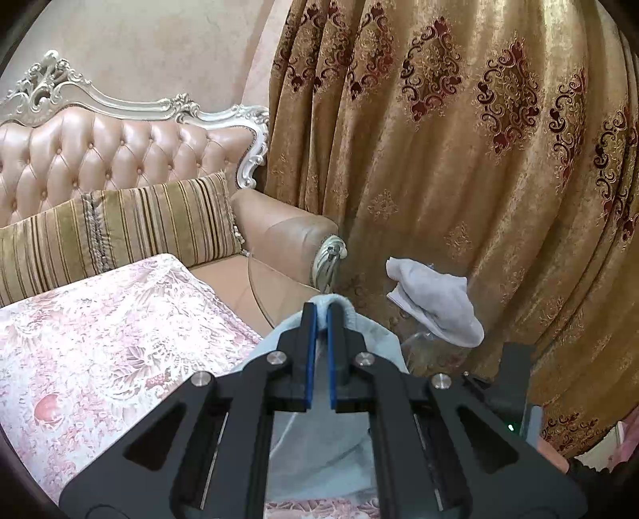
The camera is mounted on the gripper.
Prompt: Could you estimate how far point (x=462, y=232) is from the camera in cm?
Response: Approximately 83.9 centimeters

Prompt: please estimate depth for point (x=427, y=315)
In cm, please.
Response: Approximately 49.7 centimeters

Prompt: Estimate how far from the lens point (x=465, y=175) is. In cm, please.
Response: Approximately 74.8 centimeters

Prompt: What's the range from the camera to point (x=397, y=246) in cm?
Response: Approximately 99.1 centimeters

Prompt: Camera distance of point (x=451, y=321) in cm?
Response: Approximately 44.3 centimeters

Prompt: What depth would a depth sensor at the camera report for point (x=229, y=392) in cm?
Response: Approximately 6.4 centimeters

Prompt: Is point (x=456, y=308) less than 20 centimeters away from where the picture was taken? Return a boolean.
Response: False

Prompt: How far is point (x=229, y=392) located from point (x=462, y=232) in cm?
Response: Approximately 96.6 centimeters

